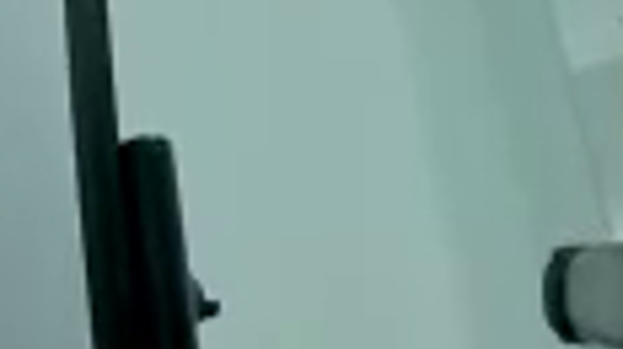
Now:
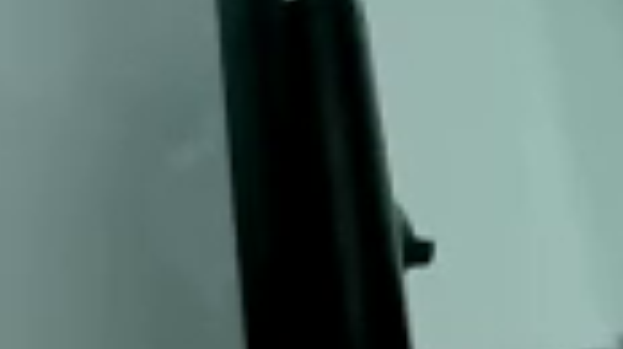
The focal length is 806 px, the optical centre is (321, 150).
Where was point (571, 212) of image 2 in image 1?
[433, 216]
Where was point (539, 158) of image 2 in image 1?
[404, 172]
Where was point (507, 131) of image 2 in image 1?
[372, 147]
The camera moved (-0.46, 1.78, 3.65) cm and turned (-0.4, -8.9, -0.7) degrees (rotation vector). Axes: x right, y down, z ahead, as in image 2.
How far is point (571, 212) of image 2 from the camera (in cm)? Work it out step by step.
Same point in image 1: (433, 216)
Lens distortion: too large to triangulate
Estimated depth ≈ 125.2 cm
